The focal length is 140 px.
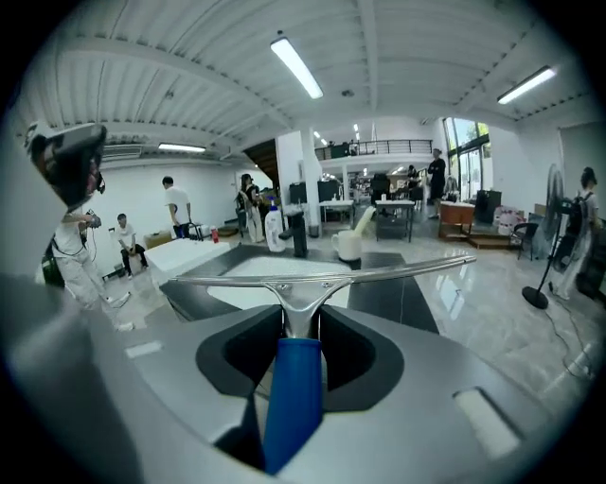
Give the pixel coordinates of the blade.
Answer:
(312, 276)

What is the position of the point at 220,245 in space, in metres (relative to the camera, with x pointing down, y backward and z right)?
(0.093, -1.529, -0.967)

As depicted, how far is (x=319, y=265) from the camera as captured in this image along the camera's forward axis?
514 millimetres

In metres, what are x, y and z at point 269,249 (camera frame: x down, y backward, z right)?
(0.060, -0.712, -0.171)

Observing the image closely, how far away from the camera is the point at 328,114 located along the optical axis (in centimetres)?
259.1

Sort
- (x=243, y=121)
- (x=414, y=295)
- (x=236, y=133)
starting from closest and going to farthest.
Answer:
1. (x=414, y=295)
2. (x=243, y=121)
3. (x=236, y=133)

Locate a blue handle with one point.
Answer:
[294,397]

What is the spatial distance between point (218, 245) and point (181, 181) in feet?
12.97

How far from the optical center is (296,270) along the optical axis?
501 mm

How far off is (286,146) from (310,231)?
2.58 m

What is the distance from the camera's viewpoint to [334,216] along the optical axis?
11.248ft

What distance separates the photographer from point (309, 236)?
3.24m

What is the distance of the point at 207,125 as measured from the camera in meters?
2.34

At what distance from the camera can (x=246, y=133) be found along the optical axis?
3282 mm

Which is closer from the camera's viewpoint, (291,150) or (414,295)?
(414,295)

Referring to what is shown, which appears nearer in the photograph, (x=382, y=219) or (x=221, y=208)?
(x=382, y=219)

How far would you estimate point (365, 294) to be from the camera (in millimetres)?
319

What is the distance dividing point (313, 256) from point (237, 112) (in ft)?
11.01

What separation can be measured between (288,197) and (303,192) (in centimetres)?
55.5
